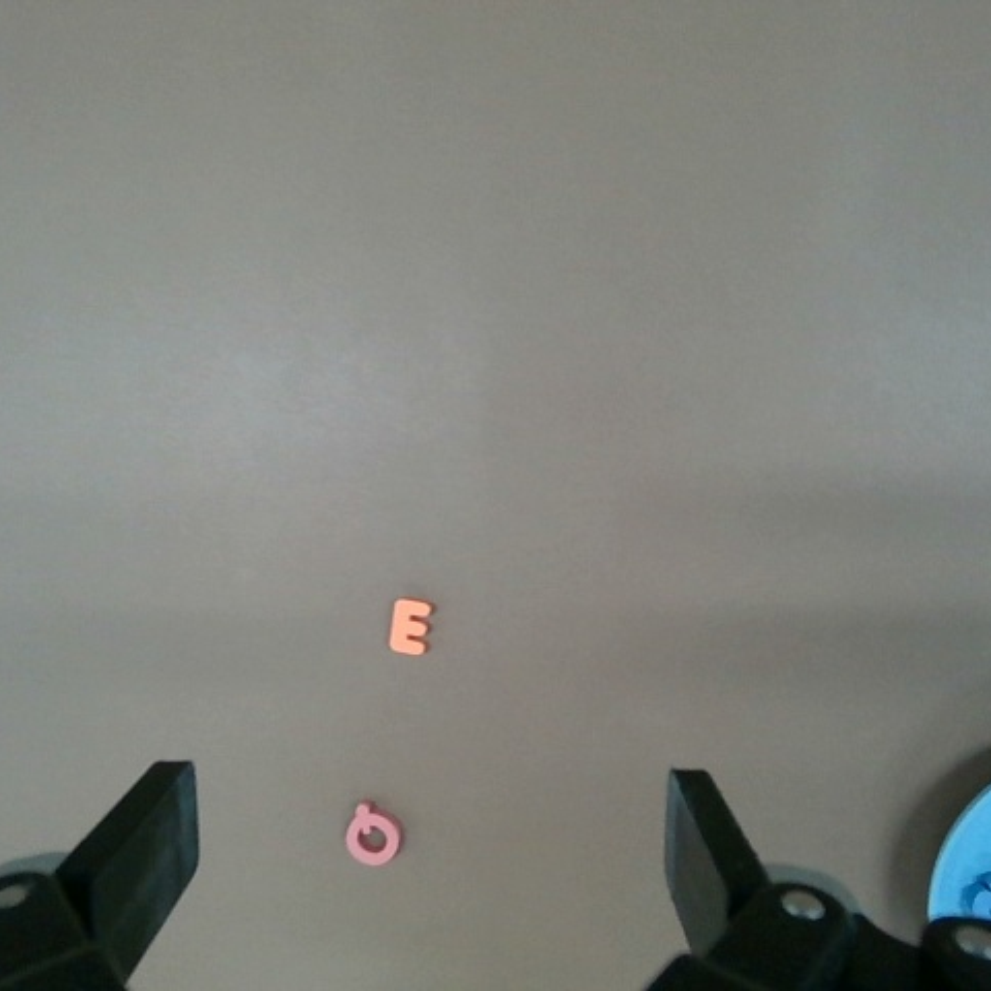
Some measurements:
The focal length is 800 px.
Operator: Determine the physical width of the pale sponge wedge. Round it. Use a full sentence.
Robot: I don't see the pale sponge wedge anywhere in the frame.
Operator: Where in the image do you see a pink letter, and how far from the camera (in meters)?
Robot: (370, 837), 0.49 meters
